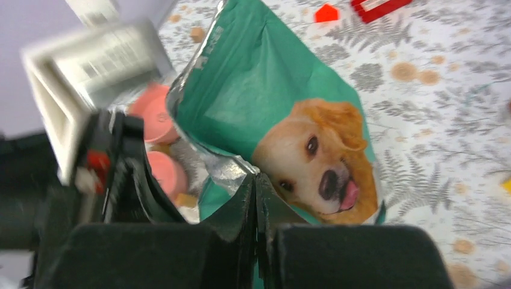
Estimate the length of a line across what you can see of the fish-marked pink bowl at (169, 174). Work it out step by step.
Physical size ≈ 9.8 cm
Edges: (154, 151), (181, 193)
Apparent size = √((181 − 154)² + (193 − 151)²) = 50 px
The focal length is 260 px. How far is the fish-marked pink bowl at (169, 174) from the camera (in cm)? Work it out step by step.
Depth = focal length × physical size / apparent size = 260 × 9.8 / 50 = 51.0 cm
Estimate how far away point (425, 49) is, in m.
0.462
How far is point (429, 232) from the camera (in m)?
0.372
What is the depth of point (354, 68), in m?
0.492
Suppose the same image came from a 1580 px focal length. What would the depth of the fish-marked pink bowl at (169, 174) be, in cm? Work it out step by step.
Depth = focal length × physical size / apparent size = 1580 × 9.8 / 50 = 309.7 cm
